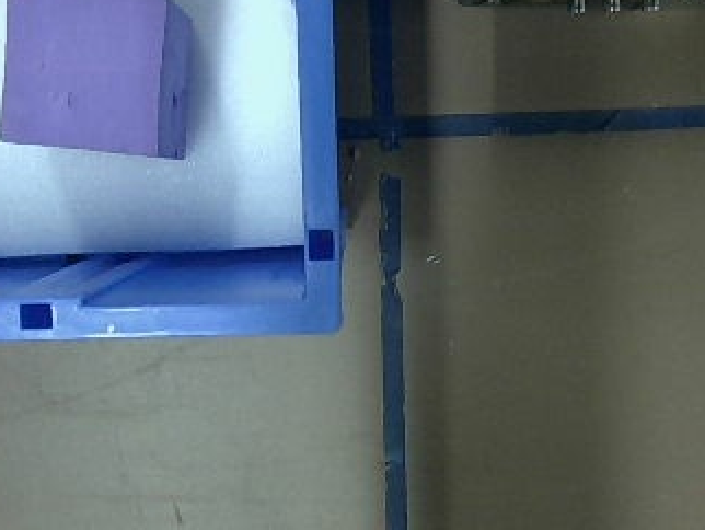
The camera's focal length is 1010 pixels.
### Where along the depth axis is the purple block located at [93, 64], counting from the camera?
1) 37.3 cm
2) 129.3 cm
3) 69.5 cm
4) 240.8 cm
1

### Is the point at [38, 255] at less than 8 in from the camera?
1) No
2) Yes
1

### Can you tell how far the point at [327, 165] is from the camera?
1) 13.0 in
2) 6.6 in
1

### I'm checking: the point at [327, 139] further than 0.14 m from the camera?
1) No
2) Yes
2

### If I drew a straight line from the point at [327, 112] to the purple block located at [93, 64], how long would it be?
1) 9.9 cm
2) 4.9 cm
1

